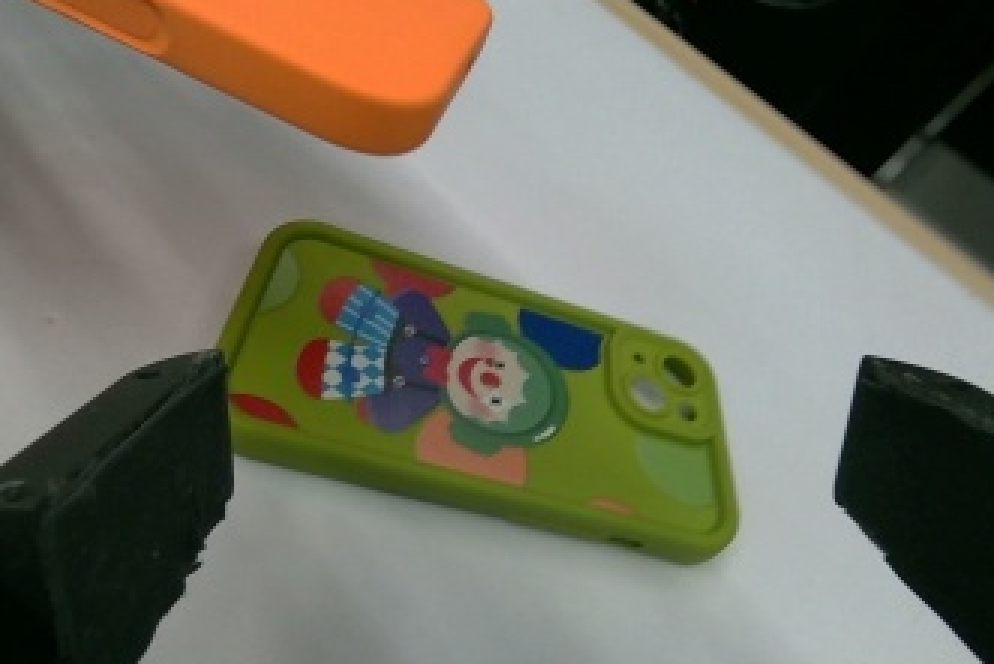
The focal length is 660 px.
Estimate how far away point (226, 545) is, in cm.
14.8
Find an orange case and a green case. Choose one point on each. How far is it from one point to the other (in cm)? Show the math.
Orange case: at (337, 43), depth ≈ 10.6 cm
Green case: at (430, 386), depth ≈ 18.0 cm
Gap across the image ≈ 6.4 cm
Depth gap = 18.0 - 10.6 = 7.4 cm
Total distance = sqrt(gap across the image^2 + depth gap^2) = sqrt(6.4^2 + 7.4^2) = 9.8 cm
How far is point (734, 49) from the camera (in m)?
1.459
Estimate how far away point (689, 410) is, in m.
0.207
